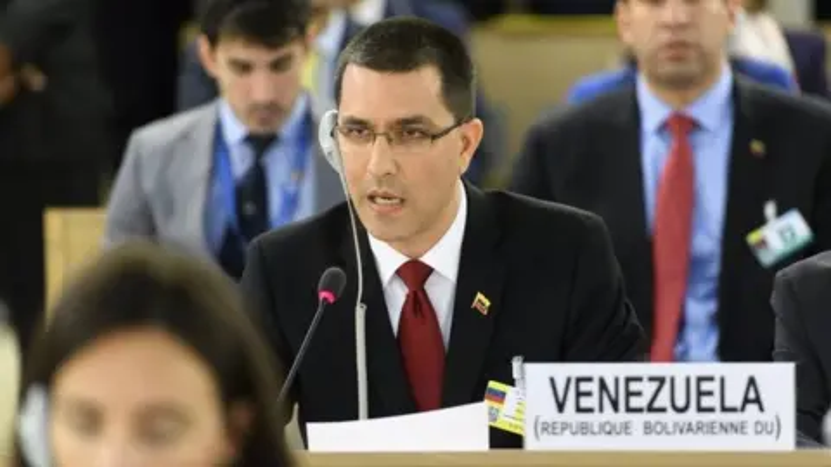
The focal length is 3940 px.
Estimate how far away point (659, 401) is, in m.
4.789
